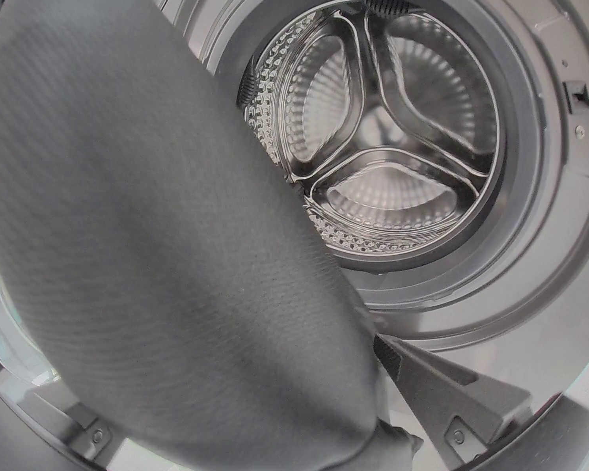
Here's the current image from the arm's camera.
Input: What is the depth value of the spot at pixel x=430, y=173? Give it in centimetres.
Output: 35.7 centimetres.
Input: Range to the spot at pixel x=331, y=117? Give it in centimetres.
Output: 40.2 centimetres.
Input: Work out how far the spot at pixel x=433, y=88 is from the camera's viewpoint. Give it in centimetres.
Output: 28.3 centimetres.
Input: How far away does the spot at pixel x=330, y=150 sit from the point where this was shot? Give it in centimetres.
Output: 43.5 centimetres.
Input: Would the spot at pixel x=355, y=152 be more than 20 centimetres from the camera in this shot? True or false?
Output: True.
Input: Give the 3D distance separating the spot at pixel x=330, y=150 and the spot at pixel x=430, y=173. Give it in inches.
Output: 8.4 inches.
